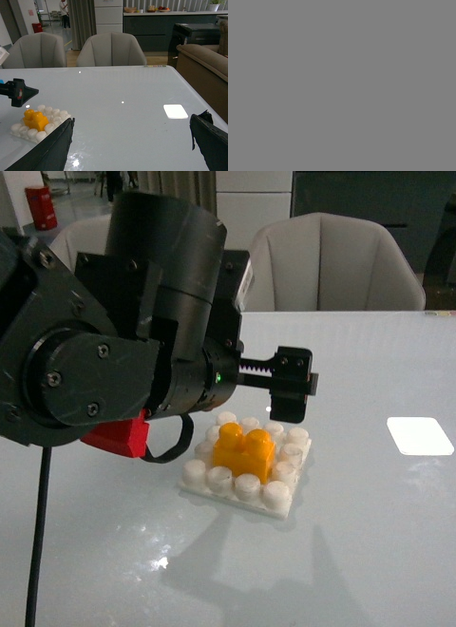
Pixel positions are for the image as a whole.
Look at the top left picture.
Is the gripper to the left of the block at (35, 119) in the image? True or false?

false

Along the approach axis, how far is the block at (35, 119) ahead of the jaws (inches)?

8.6

